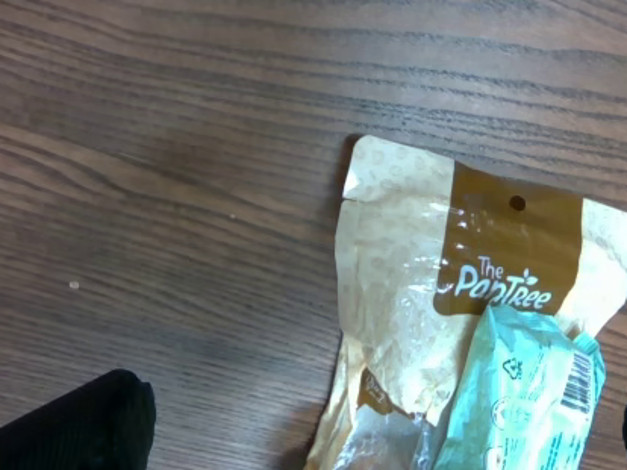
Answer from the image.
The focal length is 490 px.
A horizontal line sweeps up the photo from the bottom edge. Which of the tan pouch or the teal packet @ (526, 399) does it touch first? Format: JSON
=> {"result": "the teal packet"}
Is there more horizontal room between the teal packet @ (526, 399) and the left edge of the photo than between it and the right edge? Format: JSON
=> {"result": "yes"}
